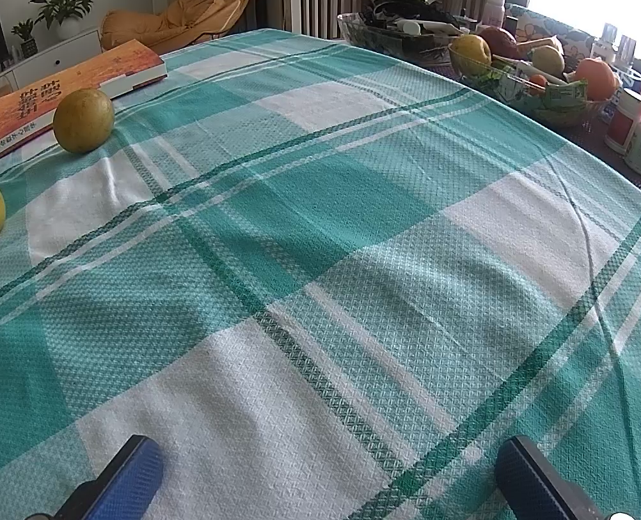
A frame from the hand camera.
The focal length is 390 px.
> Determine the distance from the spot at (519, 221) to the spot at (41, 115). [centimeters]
About 39.5 centimeters.
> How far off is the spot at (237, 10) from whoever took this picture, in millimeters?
About 1490 millimeters.
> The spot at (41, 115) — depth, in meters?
About 0.287 meters.
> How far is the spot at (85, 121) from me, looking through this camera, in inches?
About 9.0 inches.
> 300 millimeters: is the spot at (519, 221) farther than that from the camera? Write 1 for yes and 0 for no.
0
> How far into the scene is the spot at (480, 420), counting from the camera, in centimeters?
About 10.8 centimeters.
